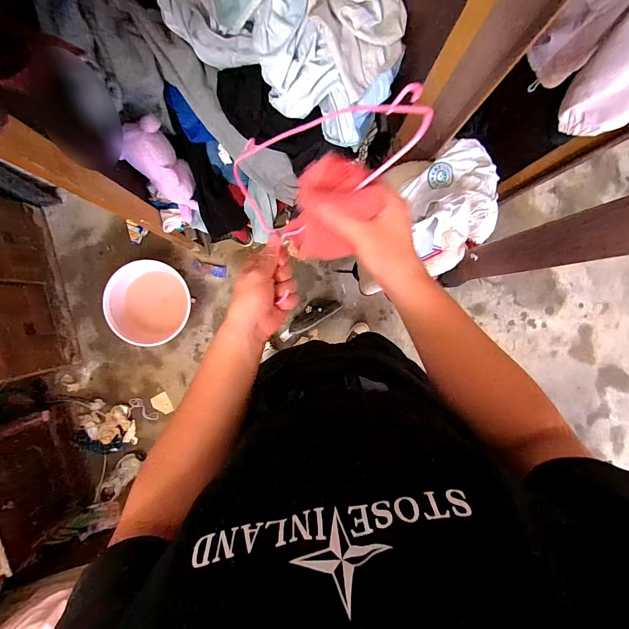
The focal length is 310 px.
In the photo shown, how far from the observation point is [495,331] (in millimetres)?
1470

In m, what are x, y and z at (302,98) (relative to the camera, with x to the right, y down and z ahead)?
(-0.027, -0.472, 0.674)

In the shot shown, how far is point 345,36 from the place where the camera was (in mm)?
639

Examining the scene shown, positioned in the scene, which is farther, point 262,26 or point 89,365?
point 89,365

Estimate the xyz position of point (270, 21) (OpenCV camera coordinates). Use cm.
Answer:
(-8.5, -56.6, 59.7)

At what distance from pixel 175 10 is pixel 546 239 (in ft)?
2.83

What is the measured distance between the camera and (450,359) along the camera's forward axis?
36.4cm

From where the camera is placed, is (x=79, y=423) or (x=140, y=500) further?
(x=79, y=423)

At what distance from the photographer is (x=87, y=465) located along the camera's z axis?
140.9 cm

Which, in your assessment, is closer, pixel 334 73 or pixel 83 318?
pixel 334 73

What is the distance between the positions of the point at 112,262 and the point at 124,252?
0.254ft

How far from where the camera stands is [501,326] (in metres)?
1.47

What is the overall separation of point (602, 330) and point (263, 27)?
1.80 m

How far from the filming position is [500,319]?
1464 mm

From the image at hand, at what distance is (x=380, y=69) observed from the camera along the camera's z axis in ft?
2.21

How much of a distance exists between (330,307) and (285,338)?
0.845 feet

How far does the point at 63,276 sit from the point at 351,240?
5.143ft

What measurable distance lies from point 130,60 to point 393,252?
2.567ft

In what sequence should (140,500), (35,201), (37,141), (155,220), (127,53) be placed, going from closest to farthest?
(140,500) → (37,141) → (127,53) → (155,220) → (35,201)

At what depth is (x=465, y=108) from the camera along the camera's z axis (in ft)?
1.73

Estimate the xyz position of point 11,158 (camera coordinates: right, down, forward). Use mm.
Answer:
(-464, -238, 473)

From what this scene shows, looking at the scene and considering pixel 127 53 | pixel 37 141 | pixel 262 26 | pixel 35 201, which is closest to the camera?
pixel 37 141

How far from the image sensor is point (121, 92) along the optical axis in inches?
28.27
